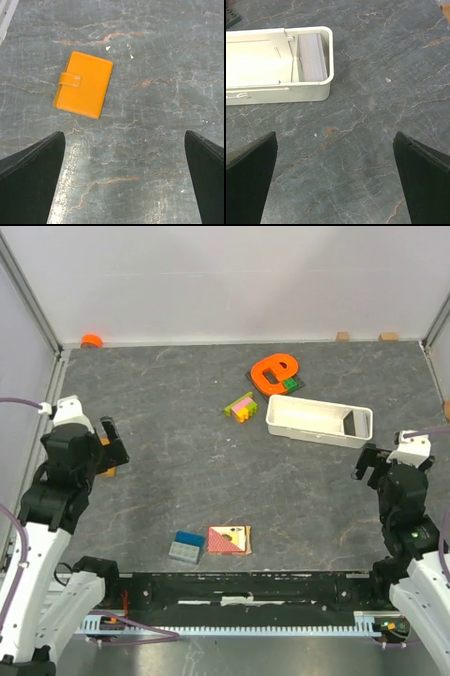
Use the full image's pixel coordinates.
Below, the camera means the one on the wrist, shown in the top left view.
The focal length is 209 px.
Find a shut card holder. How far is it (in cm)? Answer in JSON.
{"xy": [84, 85], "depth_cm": 34.9}
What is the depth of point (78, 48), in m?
0.382
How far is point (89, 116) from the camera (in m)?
0.346
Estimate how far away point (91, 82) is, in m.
0.352
